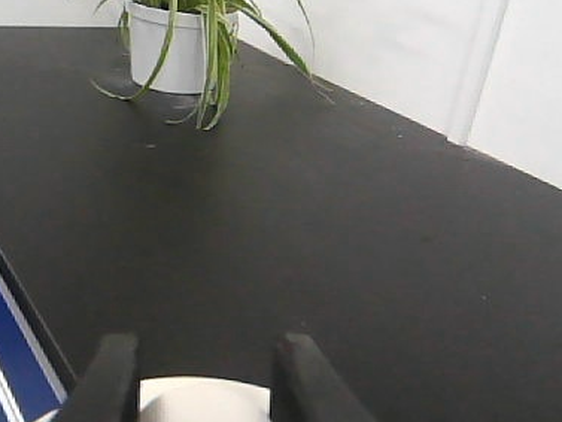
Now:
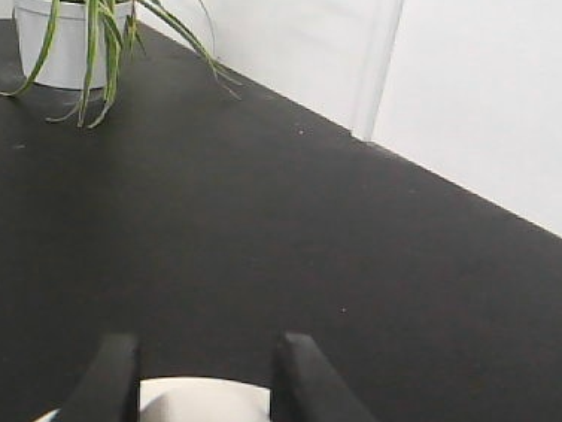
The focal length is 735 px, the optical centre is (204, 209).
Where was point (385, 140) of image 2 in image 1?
[481, 144]
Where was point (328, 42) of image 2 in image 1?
[423, 51]
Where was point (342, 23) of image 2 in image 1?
[438, 33]
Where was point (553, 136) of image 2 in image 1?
out of view
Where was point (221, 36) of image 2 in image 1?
[314, 46]
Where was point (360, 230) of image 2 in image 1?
[477, 227]
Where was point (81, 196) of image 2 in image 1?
[218, 191]
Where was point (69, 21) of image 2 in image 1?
[183, 30]
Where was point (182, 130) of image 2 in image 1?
[291, 133]
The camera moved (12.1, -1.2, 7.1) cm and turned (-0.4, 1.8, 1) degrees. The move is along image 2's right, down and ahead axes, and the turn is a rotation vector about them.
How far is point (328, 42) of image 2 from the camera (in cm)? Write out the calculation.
In image 1: (423, 51)
Lens distortion: small
Corrected for the turn = (423, 51) rotated by (0.4, -1.8, -1) degrees = (396, 43)
Shift in x = 396 - 328 = 68 px
Pixels from centre = 396 - 204 = 192 px
Depth = (focal length · move right - pixels from centre · move ahead) / shift = (735 · 12.1 - 192 · 7.1) / 68 = (8893.5 - 1363.2) / 68 = 7530.3 / 68 = 110.7 cm
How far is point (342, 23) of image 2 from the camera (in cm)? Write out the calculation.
In image 1: (438, 33)
Lens distortion: small
Corrected for the turn = (438, 33) rotated by (0.4, -1.8, -1) degrees = (410, 25)
Shift in x = 410 - 342 = 68 px
Pixels from centre = 410 - 204 = 206 px
Depth = (focal length · move right - pixels from centre · move ahead) / shift = (735 · 12.1 - 206 · 7.1) / 68 = (8893.5 - 1462.6) / 68 = 7430.9 / 68 = 109.3 cm
